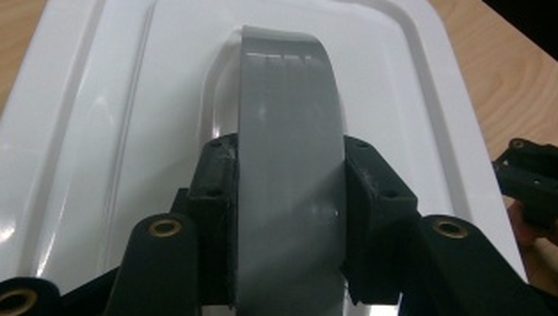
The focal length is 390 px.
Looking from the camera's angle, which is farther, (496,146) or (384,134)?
(496,146)

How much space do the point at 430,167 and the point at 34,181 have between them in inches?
5.53

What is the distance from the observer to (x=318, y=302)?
86 millimetres

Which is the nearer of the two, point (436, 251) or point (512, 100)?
point (436, 251)

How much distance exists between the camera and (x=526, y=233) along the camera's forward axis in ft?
0.799

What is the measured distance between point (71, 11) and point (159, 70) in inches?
1.57

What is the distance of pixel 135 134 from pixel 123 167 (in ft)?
0.046

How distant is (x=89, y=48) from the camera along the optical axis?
5.41 inches

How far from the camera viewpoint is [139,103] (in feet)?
0.430

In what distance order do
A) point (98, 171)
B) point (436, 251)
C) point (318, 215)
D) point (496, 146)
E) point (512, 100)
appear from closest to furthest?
point (436, 251), point (318, 215), point (98, 171), point (496, 146), point (512, 100)

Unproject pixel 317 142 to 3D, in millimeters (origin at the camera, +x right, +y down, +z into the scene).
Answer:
(9, -4, 94)

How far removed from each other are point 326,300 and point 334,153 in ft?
0.111

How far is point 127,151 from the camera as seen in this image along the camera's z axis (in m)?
0.118

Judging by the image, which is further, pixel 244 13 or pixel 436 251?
pixel 244 13

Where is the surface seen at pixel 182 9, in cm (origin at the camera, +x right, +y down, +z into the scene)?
(-4.2, -6.4, 16.3)

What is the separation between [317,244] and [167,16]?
0.121 metres

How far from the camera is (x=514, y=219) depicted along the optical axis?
238mm

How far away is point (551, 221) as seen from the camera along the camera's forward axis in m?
0.227

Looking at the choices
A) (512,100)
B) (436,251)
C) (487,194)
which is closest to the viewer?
(436,251)

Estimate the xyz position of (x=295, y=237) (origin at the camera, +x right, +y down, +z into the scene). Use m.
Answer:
(0.004, 0.017, 0.086)

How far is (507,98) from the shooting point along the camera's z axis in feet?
1.316

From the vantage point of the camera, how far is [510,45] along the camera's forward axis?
1.474 ft
